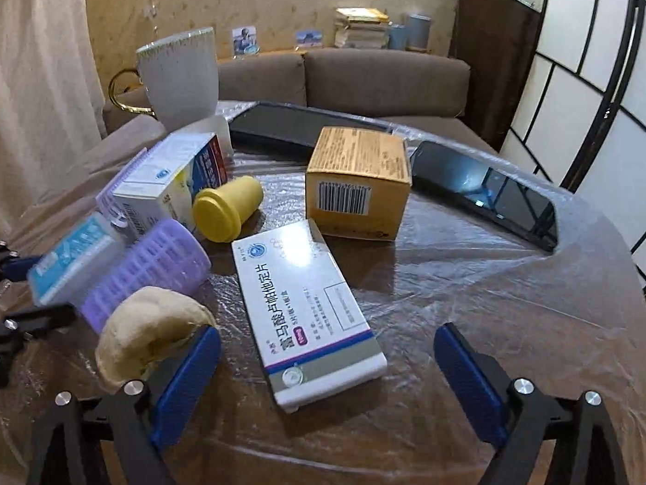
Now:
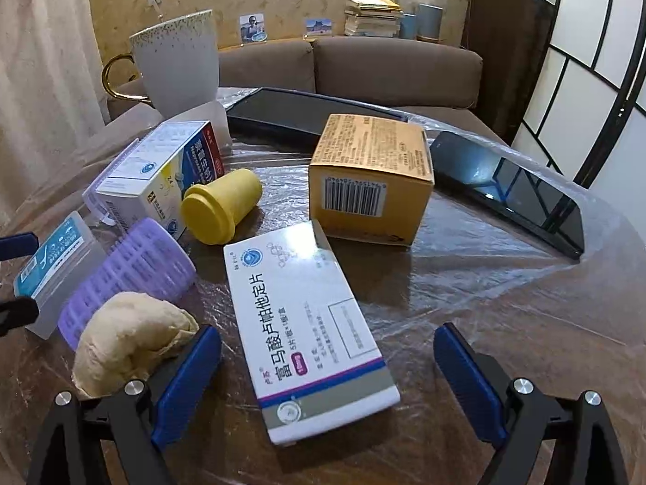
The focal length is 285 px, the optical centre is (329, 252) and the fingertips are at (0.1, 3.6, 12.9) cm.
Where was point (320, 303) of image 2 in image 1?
[317, 286]
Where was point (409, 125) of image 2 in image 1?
[392, 136]
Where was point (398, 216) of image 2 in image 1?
[382, 214]
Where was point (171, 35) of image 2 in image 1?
[176, 51]
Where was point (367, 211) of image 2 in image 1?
[355, 210]
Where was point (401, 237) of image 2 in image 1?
[385, 232]
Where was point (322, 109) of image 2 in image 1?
[315, 123]
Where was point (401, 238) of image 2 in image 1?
[385, 234]
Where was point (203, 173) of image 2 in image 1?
[209, 180]
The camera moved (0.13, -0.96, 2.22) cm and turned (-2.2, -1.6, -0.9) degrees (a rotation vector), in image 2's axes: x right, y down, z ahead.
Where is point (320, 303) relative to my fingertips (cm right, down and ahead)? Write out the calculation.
Match in image 1: (317, 286)
Lens distortion: small
Corrected for the turn = (317, 286) rotated by (2.2, 1.6, 0.9) degrees = (325, 275)
Parallax in y = 275 − 303 = -28 px
Pixels from centre = 275 − 252 = 23 px
Depth = (focal length × move down − pixels from centre × move ahead) / parallax = (285 × (-0.96) − 23 × 2.22) / (-28) = (-273.6 − 51.06) / (-28) = -324.66 / (-28) = 11.6 cm
Right of the camera = (x − centre x) × depth / focal length = (320 − 329) × 11.6 / 285 = -0.4 cm
Down from the camera = (y − centre y) × depth / focal length = (303 − 252) × 11.6 / 285 = 2.1 cm
From the fingertips = (right, down, depth) − fingertips = (-0.4, 2.1, 11.6) − (0.1, 3.6, 12.9) = (-0.5, -1.5, -1.3) cm
Between the fingers? no
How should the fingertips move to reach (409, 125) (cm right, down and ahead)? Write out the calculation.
Match in image 1: (392, 136)
Lens distortion: too large to triangulate
Estimated depth ≈ 14.8 cm
Right of the camera ≈ 4.6 cm
Down from the camera ≈ -7.3 cm
From the fingertips = (right, down, depth) − fingertips = (4.6, -7.3, 14.8) − (0.1, 3.6, 12.9) = (4.5, -10.9, 1.9) cm
Between the fingers? no
